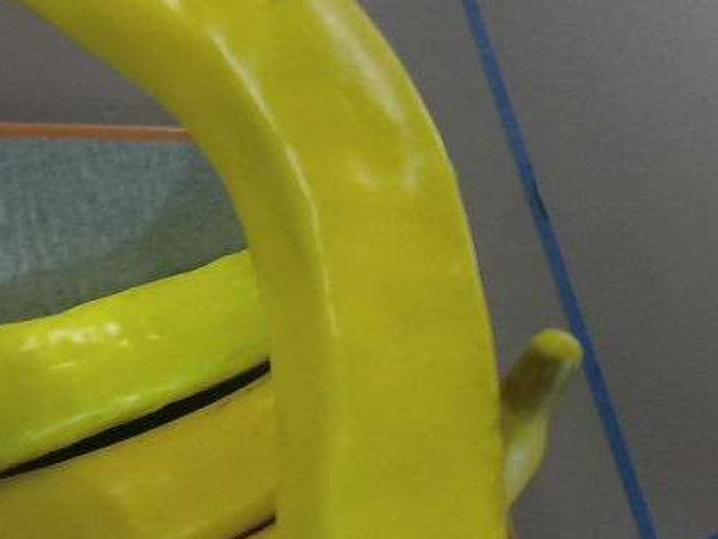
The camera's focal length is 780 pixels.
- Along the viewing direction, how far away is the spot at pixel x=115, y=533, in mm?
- About 183 mm.
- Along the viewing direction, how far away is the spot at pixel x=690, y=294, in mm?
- About 422 mm.
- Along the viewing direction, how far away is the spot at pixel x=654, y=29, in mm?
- About 473 mm.
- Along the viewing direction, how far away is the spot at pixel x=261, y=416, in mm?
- About 211 mm.
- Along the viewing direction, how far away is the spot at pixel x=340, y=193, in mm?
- About 127 mm.
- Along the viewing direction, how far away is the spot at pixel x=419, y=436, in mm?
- About 126 mm.
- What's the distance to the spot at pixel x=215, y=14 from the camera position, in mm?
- About 135 mm.
